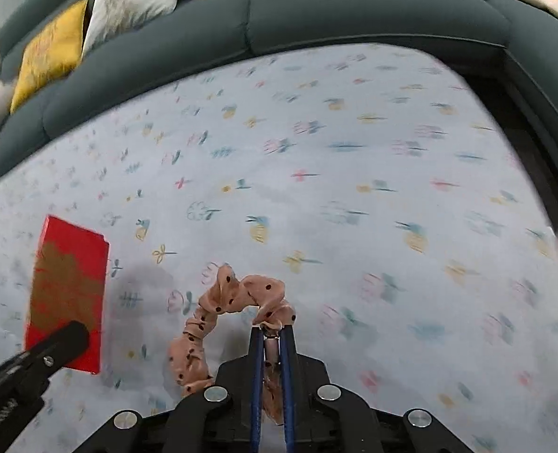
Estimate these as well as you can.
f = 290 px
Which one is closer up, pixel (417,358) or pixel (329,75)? Pixel (417,358)
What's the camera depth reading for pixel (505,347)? Around 5 inches
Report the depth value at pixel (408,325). Around 5 inches
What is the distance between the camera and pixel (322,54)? Around 11 inches
